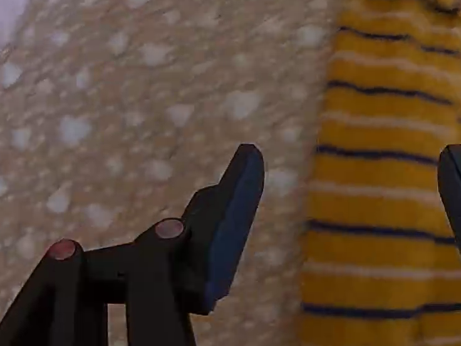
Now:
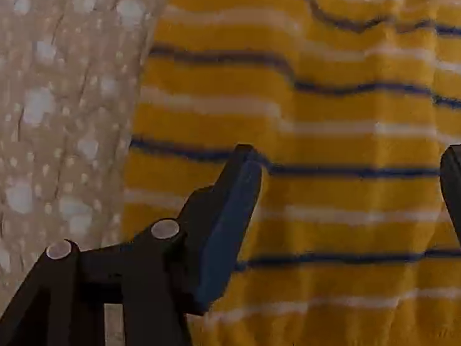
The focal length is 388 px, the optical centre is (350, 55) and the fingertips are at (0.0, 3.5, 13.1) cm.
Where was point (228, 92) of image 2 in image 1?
[388, 260]
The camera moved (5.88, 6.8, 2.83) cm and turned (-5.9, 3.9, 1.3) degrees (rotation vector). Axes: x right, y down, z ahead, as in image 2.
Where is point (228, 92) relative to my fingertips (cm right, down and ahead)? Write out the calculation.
Same point in image 1: (388, 260)
Lens distortion: too large to triangulate
Depth by eye ≈ 15.2 cm
Right of the camera ≈ -5.0 cm
Down from the camera ≈ 1.5 cm
Offset = (right, down, depth) − fingertips = (-5.0, 1.5, 15.2) − (0.0, 3.5, 13.1) = (-5.0, -2.0, 2.1) cm
Would closing now pinch that exact spot? no
